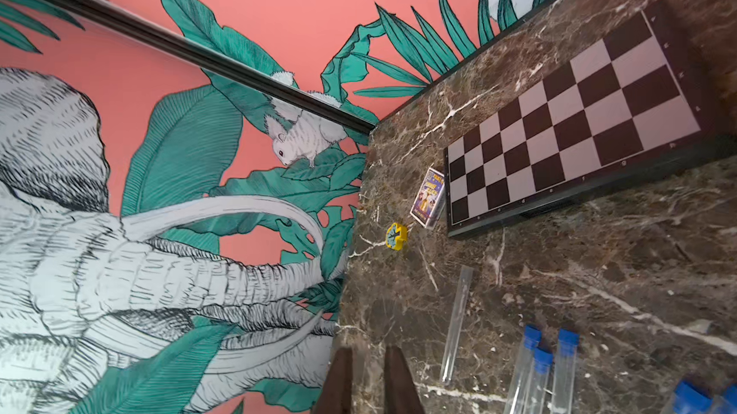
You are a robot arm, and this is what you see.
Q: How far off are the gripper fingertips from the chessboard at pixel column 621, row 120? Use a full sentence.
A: From the fingertips, the distance to the chessboard at pixel column 621, row 120 comes to 11.9 in.
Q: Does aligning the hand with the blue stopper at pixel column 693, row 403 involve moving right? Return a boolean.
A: True
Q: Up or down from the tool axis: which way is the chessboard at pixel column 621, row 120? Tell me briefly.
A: Move up.
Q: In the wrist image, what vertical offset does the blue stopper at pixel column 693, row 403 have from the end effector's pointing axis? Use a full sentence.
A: In the wrist camera image, the vertical offset of the blue stopper at pixel column 693, row 403 from the gripper's pointing line is 4.8 in down.
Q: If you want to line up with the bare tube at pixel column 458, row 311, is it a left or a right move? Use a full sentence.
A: To reach the bare tube at pixel column 458, row 311, the hand has to go right.
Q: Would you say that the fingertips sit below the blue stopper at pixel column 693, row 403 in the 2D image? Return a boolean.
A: False.
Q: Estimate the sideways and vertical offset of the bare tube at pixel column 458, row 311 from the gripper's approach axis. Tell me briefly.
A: Move the gripper 4.9 in right and 9.1 in down.
